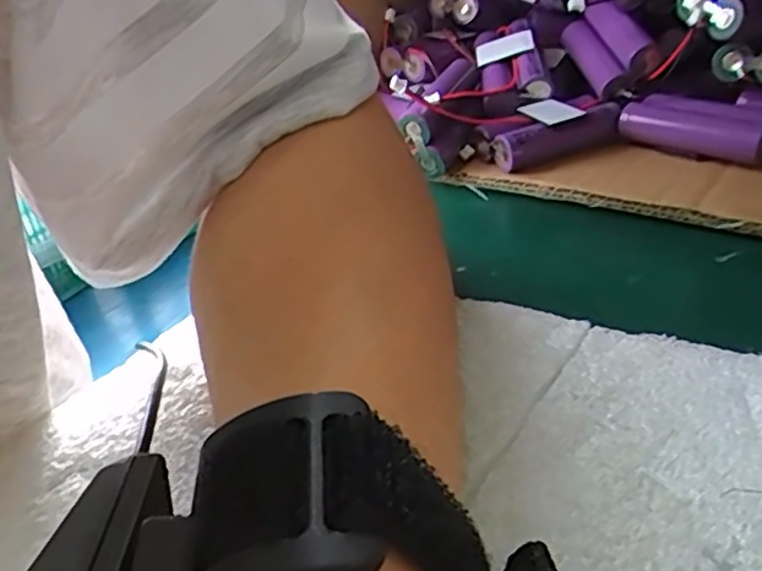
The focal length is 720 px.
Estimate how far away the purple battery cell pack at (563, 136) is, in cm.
35.1
